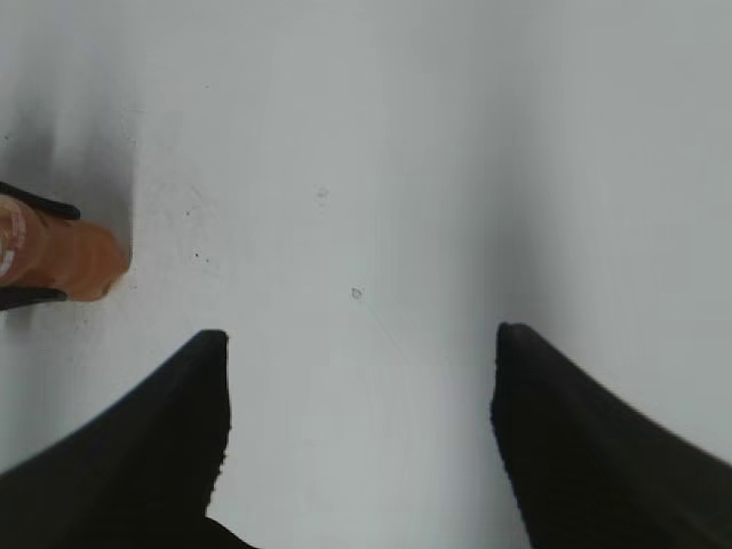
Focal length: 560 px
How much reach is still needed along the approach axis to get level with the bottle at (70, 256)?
251 mm
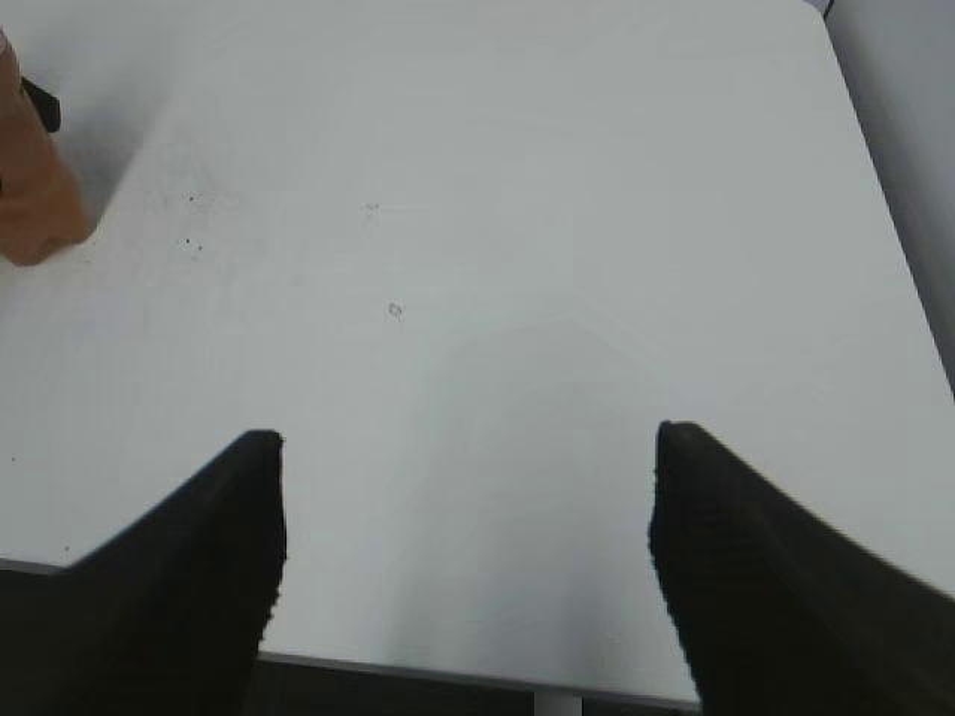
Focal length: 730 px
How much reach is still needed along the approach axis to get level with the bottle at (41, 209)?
284 mm
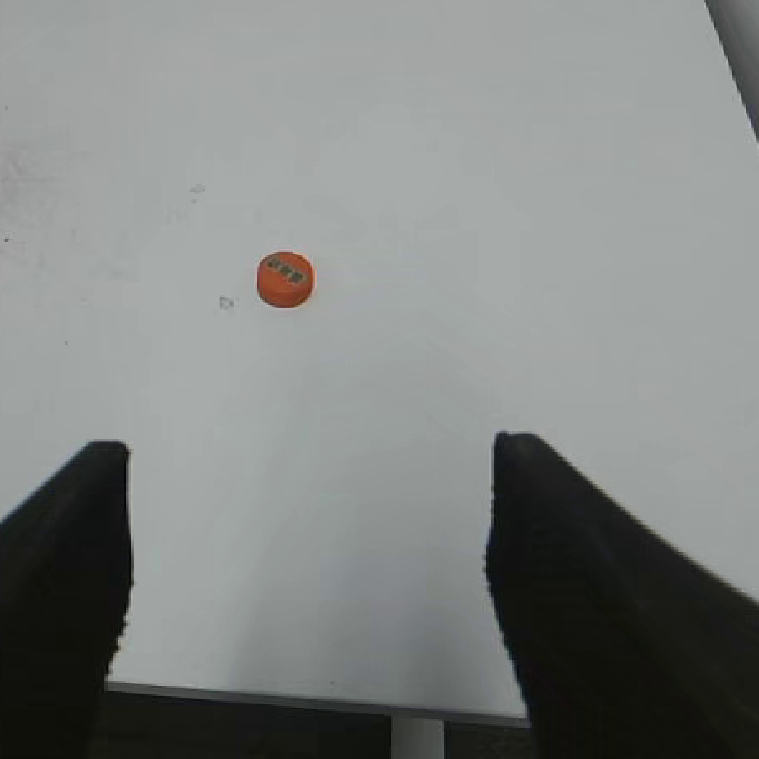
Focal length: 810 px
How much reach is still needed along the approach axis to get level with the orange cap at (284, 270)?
283 mm
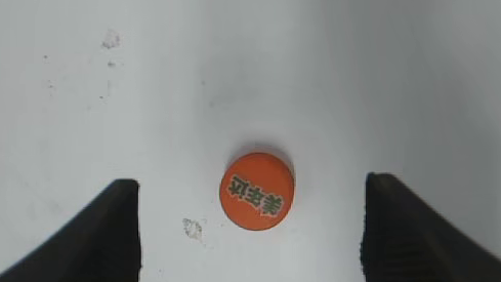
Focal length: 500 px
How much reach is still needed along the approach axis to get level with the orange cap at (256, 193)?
57 mm
